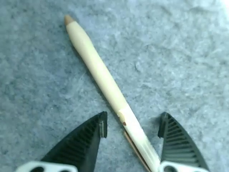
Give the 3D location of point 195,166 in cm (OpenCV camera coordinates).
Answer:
(3.6, 3.8, 7.6)

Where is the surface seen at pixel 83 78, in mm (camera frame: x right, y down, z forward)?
(-24, -5, 114)

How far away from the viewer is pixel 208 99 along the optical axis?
117 mm

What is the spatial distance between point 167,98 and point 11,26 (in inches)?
4.58

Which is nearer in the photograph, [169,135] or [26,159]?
[169,135]

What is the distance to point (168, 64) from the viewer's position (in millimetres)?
111

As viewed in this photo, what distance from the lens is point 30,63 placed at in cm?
11.1

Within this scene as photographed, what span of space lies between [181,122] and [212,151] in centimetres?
3.6

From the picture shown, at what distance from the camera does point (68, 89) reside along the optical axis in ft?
0.378

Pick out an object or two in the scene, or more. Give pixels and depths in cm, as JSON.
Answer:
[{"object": "pen", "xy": [93, 64], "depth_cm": 10.6}]

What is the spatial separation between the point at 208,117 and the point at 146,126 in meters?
0.046

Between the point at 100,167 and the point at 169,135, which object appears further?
the point at 100,167

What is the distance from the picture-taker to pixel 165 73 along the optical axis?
11.2cm

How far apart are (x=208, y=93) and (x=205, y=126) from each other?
2.5 cm

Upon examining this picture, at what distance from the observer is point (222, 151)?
12.6 centimetres

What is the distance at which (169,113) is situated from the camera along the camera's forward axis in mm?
119

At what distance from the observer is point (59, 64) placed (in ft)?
0.365
